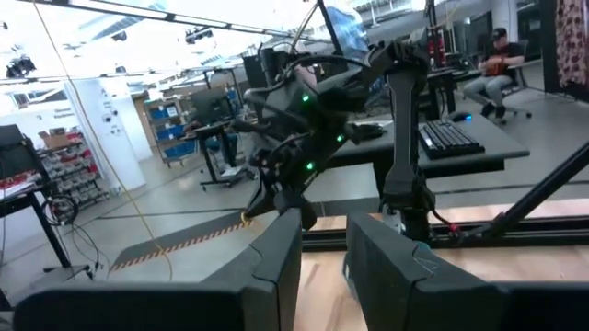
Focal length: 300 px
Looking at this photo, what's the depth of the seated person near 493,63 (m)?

I'd say 4.326 metres.

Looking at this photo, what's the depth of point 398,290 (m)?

I'd say 0.064 metres.

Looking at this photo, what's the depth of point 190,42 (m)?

I'd say 5.389 metres.

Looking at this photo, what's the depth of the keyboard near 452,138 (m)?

I'd say 0.997 metres.

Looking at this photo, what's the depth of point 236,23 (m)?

I'd say 4.722 metres.

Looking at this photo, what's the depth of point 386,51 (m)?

I'd say 0.532 metres.

